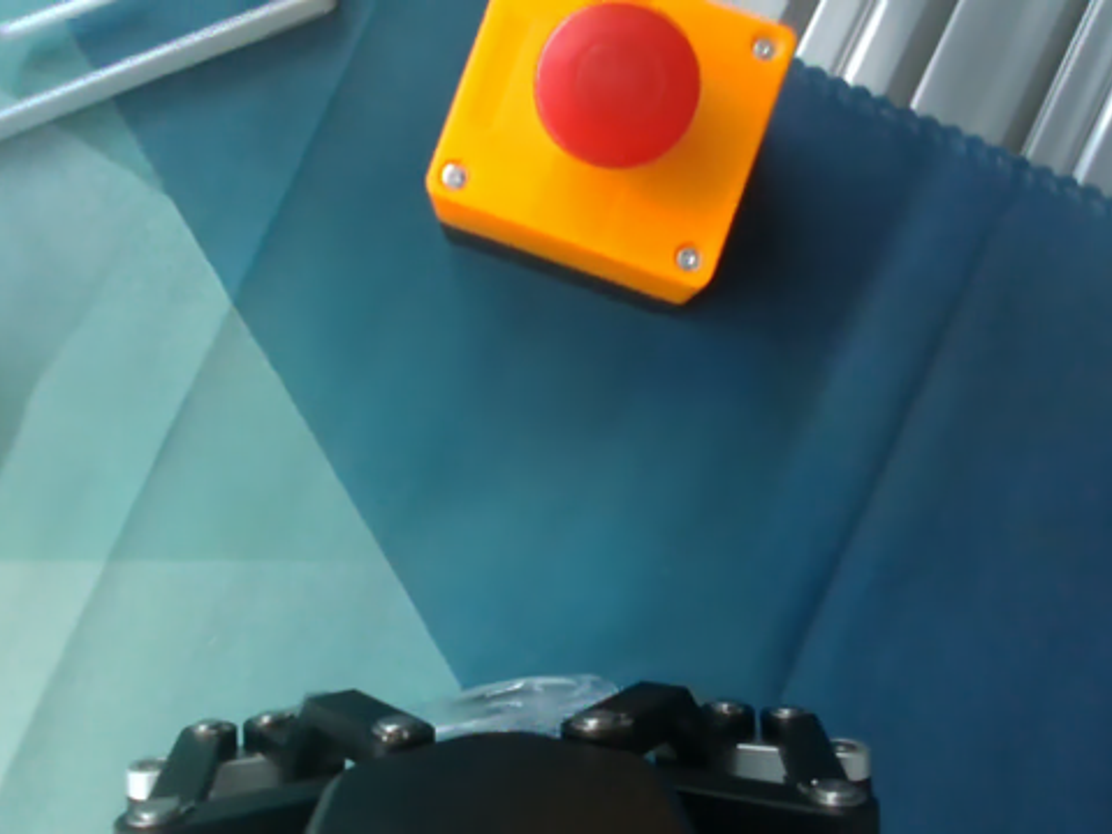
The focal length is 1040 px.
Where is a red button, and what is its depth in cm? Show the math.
Position in the image: (619, 66)
Edge pixels: (536, 85), (698, 85)
Apparent size = 698 - 536 = 162 px
Real size ≈ 3.8 cm
Depth = focal length × real size / apparent size = 1040 × 3.8 / 162 = 24.4 cm
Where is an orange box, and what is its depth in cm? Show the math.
Position in the image: (631, 223)
Edge pixels: (464, 72), (750, 173)
Apparent size = √((750 - 464)² + (173 - 72)²) = 303 px
Real size ≈ 7.8 cm
Depth = focal length × real size / apparent size = 1040 × 7.8 / 303 = 26.8 cm
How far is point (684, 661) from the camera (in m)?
0.325
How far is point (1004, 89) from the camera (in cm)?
33.3
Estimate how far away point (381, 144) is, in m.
0.332
